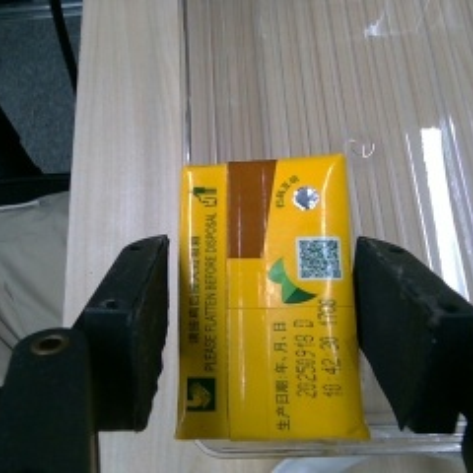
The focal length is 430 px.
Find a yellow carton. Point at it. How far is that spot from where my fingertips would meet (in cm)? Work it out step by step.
Where the fingertips would meet: at (251, 269), depth ≈ 11.2 cm
Yellow carton: at (269, 389), depth ≈ 7.6 cm
Ahead = object depth - fingertip depth = 7.6 - 11.2 = -3.6 cm
Right of the fingertips ≈ 0.0 cm
Down from the fingertips ≈ 1.9 cm
Distance = sqrt(ahead^2 + right^2 + down^2) = sqrt((-3.6)^2 + 0.0^2 + 1.9^2) = 4.1 cm
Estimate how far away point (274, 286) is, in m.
0.08
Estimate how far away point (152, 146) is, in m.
0.24
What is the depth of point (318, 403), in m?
0.07
